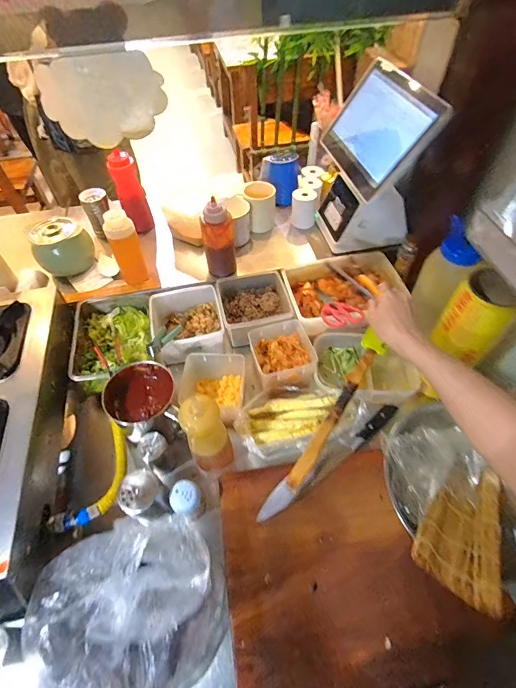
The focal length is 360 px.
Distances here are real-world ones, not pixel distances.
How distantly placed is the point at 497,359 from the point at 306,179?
0.643 metres

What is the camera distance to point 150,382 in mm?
658

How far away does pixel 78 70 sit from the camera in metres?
0.568

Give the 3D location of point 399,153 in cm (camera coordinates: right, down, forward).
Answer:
(26.0, -35.0, 65.8)

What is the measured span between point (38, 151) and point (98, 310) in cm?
113.5

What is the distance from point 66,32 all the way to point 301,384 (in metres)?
0.662

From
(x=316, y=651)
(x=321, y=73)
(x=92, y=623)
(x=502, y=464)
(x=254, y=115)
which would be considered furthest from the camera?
(x=254, y=115)

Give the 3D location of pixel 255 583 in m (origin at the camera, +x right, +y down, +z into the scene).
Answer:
(-0.003, 0.352, 0.528)

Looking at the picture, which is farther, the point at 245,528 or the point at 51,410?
the point at 51,410

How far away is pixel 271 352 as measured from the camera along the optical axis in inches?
29.26

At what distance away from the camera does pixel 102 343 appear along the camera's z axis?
2.581 ft

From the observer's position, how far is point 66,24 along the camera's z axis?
20.09 inches

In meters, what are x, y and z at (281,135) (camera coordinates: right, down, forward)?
(0.143, -1.271, 2.184)

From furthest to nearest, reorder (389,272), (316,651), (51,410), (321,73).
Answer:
(321,73), (389,272), (51,410), (316,651)

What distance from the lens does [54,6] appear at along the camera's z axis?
493 mm

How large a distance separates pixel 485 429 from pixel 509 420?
0.025 metres

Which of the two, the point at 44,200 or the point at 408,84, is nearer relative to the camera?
the point at 408,84

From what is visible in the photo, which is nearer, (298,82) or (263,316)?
(263,316)

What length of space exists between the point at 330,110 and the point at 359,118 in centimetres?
12.2

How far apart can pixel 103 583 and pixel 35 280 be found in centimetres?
63.2

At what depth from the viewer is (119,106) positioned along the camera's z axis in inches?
23.73

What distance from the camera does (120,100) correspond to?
59.8 cm

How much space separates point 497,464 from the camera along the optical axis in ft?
1.265
